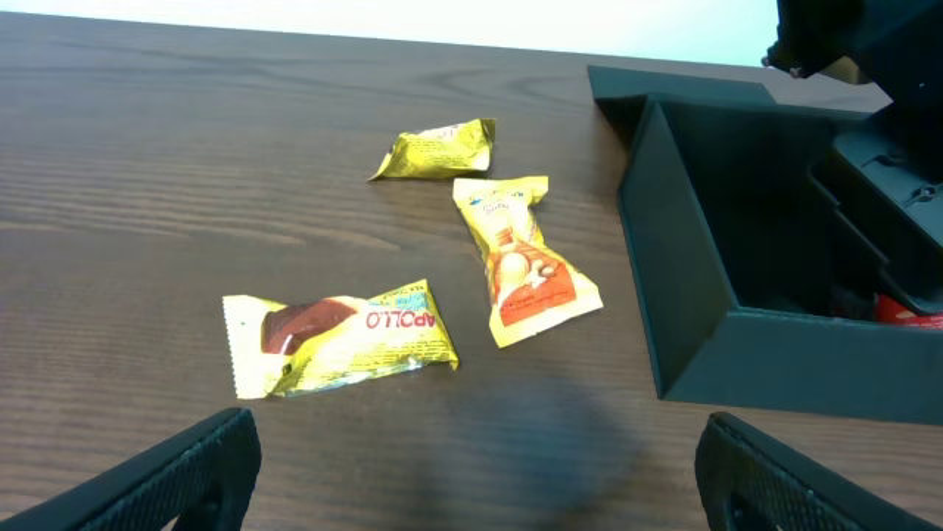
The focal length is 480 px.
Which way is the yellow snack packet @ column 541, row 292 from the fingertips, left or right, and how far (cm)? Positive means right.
3.9
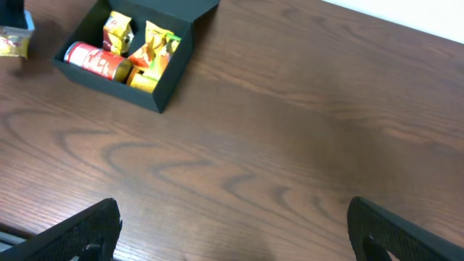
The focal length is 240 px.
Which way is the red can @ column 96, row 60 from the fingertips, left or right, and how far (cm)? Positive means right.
-24.7
